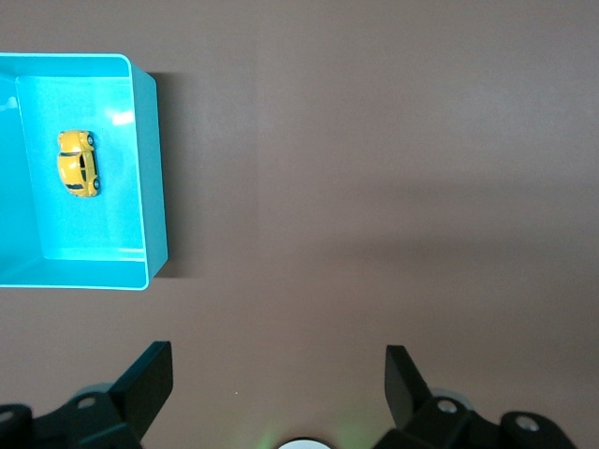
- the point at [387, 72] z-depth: 54.7 cm.
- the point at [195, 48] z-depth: 54.4 cm.
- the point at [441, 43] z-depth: 53.7 cm.
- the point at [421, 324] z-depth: 64.1 cm.
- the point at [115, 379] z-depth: 67.8 cm.
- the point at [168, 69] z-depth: 55.2 cm.
